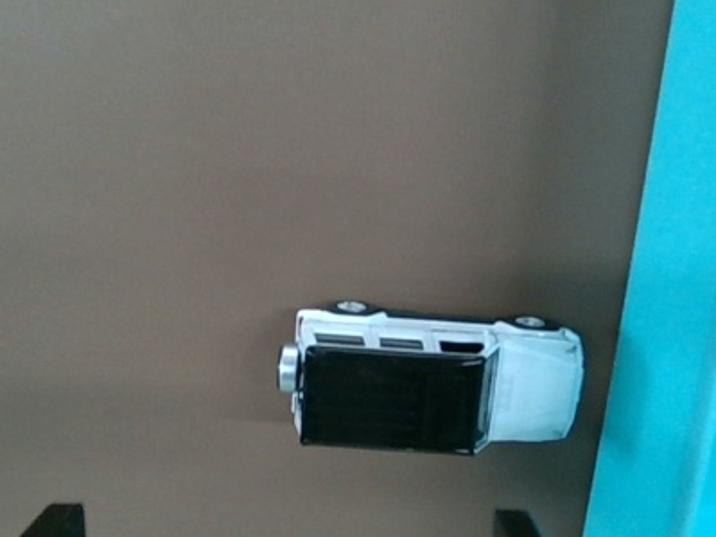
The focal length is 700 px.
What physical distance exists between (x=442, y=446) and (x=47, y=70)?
0.741 ft

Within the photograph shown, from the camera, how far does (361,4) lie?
0.286 metres

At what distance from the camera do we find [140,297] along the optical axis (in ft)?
1.020

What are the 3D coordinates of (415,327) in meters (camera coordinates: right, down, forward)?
(0.024, 0.025, 0.295)

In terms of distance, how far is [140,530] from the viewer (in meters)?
0.336

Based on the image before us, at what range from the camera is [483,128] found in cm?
29.8

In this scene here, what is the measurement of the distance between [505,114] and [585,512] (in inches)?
7.74

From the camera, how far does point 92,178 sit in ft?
0.981

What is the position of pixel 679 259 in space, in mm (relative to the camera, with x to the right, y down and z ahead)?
(120, -3, 261)

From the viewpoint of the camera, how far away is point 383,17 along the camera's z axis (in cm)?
28.7

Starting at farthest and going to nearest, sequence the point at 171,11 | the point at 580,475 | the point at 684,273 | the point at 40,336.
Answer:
the point at 580,475
the point at 40,336
the point at 171,11
the point at 684,273

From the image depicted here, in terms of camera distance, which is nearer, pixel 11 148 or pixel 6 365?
pixel 11 148

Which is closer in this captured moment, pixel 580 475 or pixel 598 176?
pixel 598 176

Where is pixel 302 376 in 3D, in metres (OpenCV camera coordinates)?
(-0.022, 0.042, 0.271)

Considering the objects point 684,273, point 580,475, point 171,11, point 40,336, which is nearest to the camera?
point 684,273

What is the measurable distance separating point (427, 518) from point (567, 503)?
0.225ft

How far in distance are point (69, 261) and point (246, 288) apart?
3.16 inches

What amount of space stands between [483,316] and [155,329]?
0.150 metres

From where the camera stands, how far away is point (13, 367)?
31.7cm

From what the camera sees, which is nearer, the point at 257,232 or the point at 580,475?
the point at 257,232

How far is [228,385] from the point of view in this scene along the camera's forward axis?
12.64 inches

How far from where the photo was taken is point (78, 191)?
300 millimetres

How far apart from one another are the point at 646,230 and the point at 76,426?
27.2 cm
